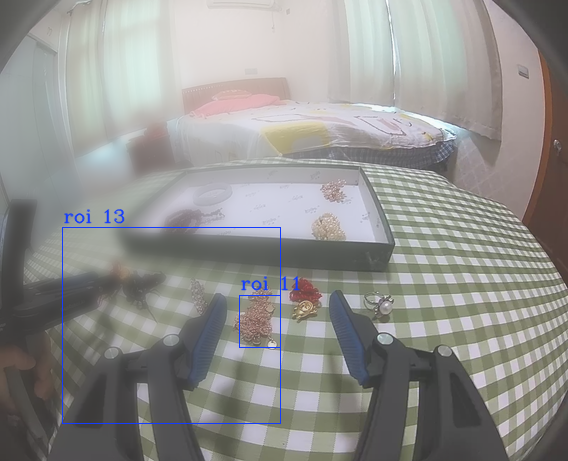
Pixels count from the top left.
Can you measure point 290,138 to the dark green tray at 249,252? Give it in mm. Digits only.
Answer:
467
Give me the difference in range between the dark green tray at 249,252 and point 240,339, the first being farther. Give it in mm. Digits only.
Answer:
54
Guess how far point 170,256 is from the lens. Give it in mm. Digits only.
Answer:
237
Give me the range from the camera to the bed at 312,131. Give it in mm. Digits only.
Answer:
572
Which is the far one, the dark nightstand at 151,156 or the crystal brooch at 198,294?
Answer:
dark nightstand
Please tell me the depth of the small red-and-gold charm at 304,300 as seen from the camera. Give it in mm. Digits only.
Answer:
174
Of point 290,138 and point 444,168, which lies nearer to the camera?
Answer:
point 290,138
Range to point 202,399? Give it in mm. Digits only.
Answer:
114
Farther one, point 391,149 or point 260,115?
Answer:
point 260,115
